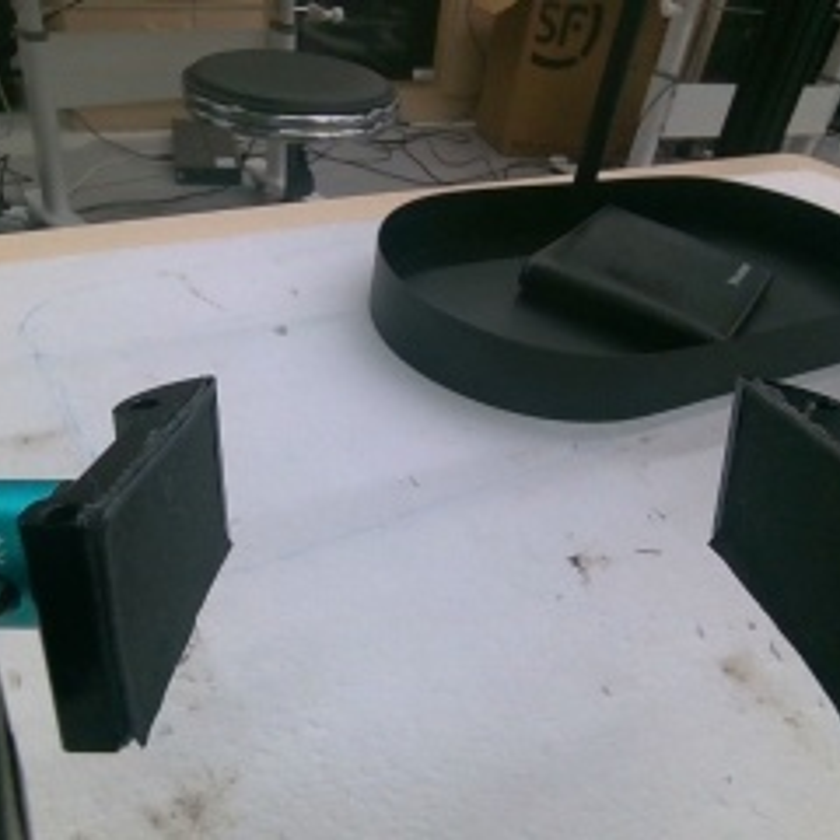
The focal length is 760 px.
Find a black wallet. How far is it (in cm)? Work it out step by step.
Position in the image: (631, 274)
Opposite edges: (550, 245), (743, 319)
Size in the image = √((743 - 550)² + (319 - 245)²) = 207 px
Real size ≈ 9.6 cm
Depth = focal length · real size / size in the image = 760 · 9.6 / 207 = 35.2 cm
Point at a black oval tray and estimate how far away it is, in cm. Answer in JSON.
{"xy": [544, 365], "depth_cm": 27.4}
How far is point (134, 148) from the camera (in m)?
2.19
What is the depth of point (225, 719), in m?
0.18
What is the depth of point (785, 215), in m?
0.45
